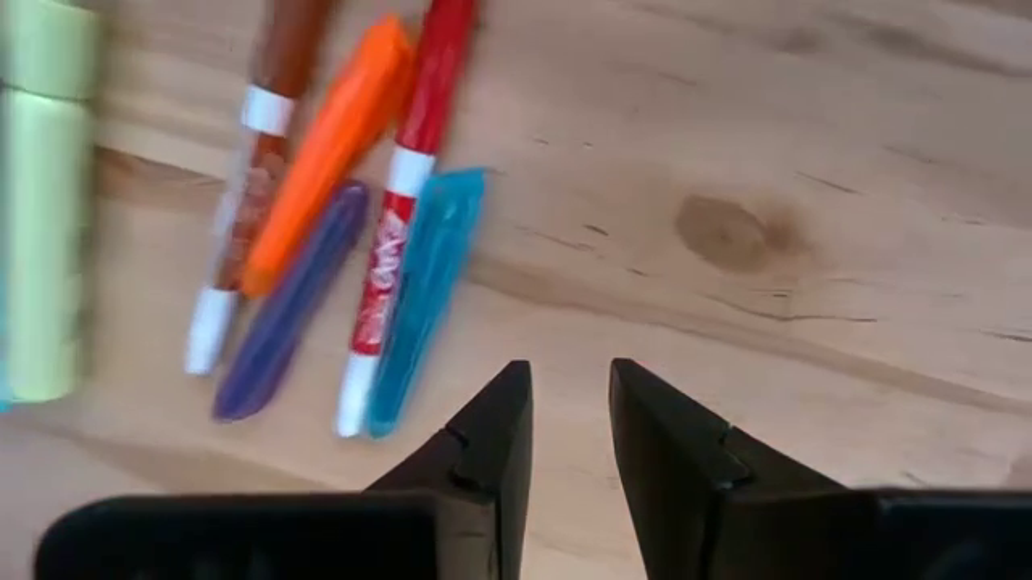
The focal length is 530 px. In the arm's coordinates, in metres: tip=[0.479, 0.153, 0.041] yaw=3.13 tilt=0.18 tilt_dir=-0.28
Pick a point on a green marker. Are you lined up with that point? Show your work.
Green marker: pixel (52, 26)
Where the gripper would land: (584, 309)
Error right in the image ≈ -0.137 m
Error up in the image ≈ 0.074 m
Image right, in the arm's axes = (cos(yaw), sin(yaw)) = (cos(3.13), sin(3.13)) = (-1.000, 0.012)
Image up, in the arm's axes = (-sin(yaw), cos(yaw)) = (-0.012, -1.000)
Move = error right × image right + error up × image up = -0.137 × (-1.000, 0.012) + 0.074 × (-0.012, -1.000) = (0.136, -0.076) m
Target = tip + move = (0.479, 0.153) + (0.136, -0.076) = (0.615, 0.077) m
Distance to move = √(0.136² + (-0.076)²) = 0.156 m
Lined up (within 0.02 m)? 0.156 ≥ 0.02, so no
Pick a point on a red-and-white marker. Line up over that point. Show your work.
Red-and-white marker: pixel (381, 289)
Where the gripper would land: (584, 309)
Error right in the image ≈ -0.056 m
Error up in the image ≈ 0.006 m
Image right, in the arm's axes = (cos(yaw), sin(yaw)) = (cos(3.13), sin(3.13)) = (-1.000, 0.012)
Image up, in the arm's axes = (-sin(yaw), cos(yaw)) = (-0.012, -1.000)
Move = error right × image right + error up × image up = -0.056 × (-1.000, 0.012) + 0.006 × (-0.012, -1.000) = (0.056, -0.007) m
Target = tip + move = (0.479, 0.153) + (0.056, -0.007) = (0.535, 0.146) m
Distance to move = √(0.056² + (-0.007)²) = 0.056 m
Lined up before moving (within 0.02 m)? 0.056 ≥ 0.02, so no
